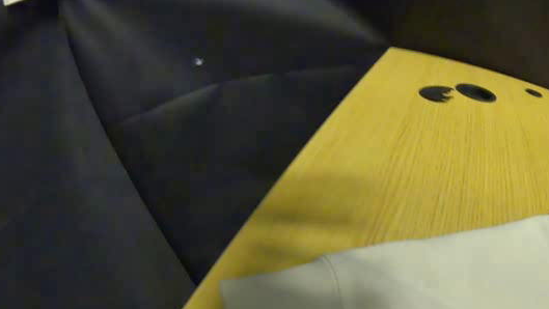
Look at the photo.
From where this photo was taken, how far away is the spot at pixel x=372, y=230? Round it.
around 21 cm
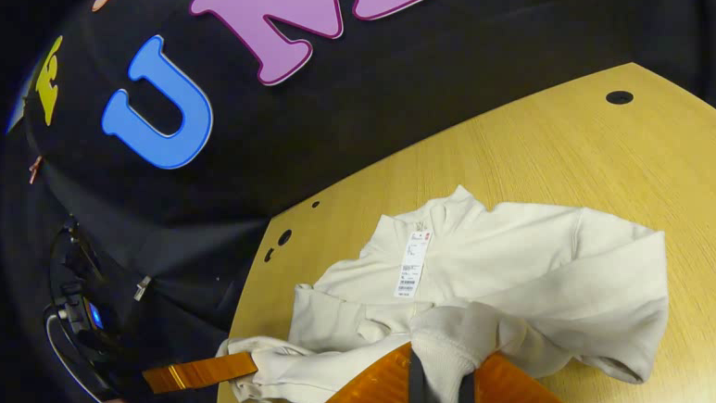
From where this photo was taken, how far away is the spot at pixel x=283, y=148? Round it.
around 64 cm
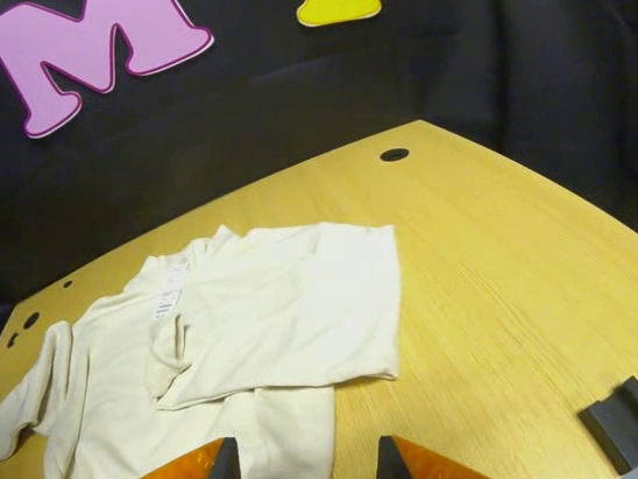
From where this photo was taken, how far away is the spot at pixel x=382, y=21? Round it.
around 61 cm
